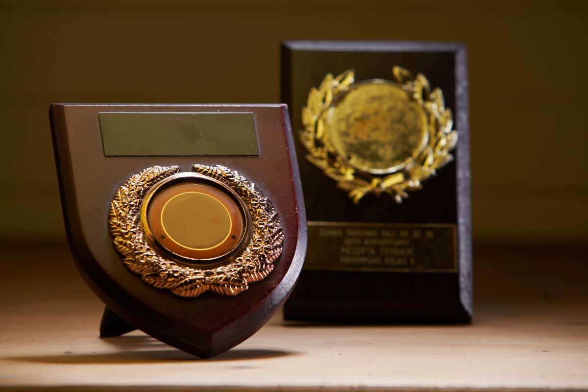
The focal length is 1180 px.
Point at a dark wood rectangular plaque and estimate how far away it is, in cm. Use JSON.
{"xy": [380, 227], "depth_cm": 60.0}
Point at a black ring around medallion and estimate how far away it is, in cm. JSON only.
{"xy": [196, 217], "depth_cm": 48.5}
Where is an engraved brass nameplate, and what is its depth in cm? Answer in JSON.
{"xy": [178, 133], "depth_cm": 50.8}
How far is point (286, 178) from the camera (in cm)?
50.7
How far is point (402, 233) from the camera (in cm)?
59.9
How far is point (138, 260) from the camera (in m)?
0.473
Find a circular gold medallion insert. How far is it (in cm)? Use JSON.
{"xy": [377, 127], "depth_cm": 59.9}
